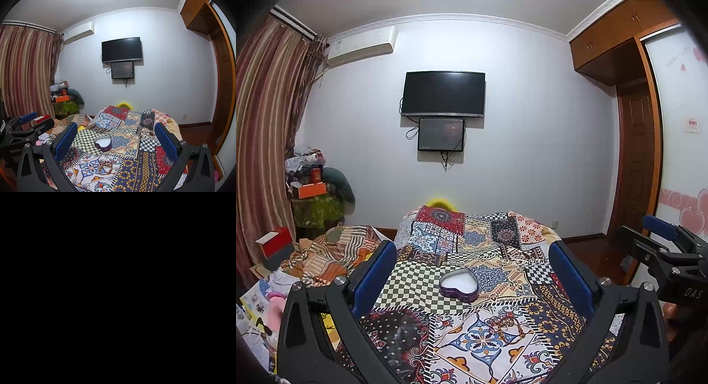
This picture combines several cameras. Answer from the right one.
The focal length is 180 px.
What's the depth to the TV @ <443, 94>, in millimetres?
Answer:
Roughly 1411 millimetres
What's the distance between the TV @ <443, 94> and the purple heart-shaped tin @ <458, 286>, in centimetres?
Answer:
Roughly 148 centimetres
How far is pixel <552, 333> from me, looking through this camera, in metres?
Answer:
Roughly 0.23 metres
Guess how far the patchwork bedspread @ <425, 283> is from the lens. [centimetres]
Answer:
Roughly 42 centimetres
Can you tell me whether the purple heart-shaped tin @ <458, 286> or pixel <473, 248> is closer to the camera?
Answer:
The purple heart-shaped tin @ <458, 286>
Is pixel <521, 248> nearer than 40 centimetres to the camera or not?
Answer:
No
